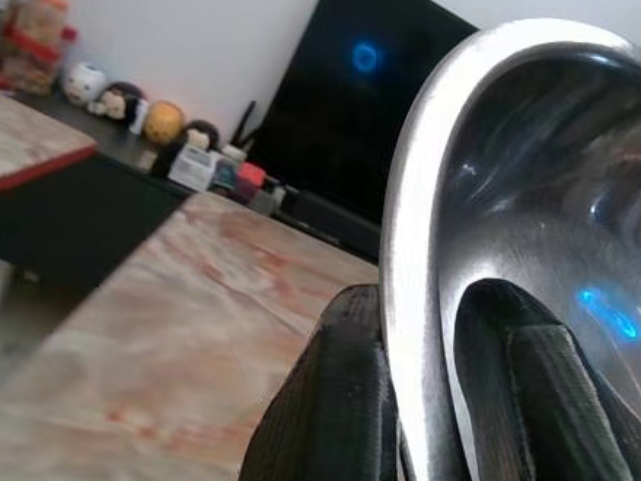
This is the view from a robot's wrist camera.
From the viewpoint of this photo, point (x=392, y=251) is 8.1 cm away.
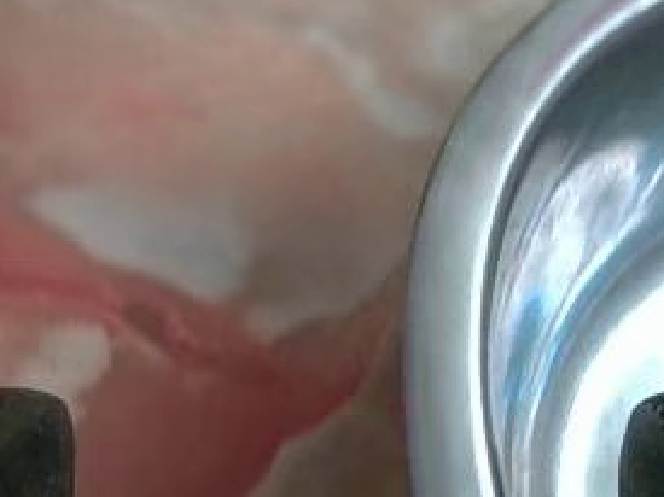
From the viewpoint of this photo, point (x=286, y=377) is 14.3 cm away.
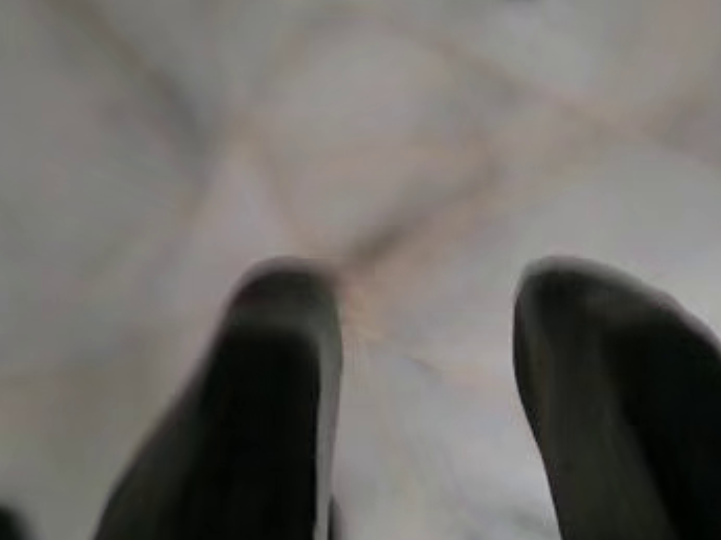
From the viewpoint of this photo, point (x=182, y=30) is 77.3 cm away.
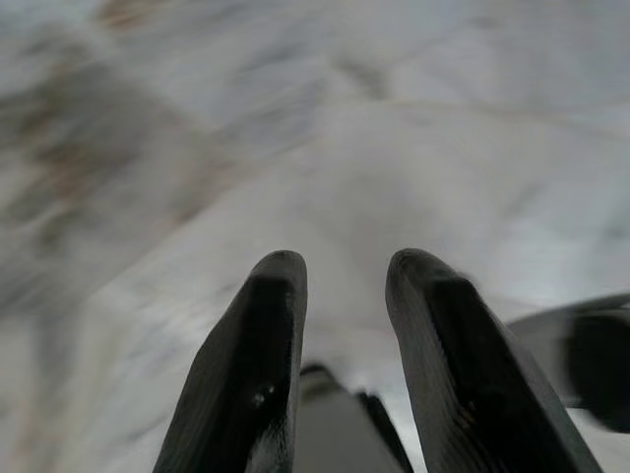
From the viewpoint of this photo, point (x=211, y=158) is 84.1 cm away.
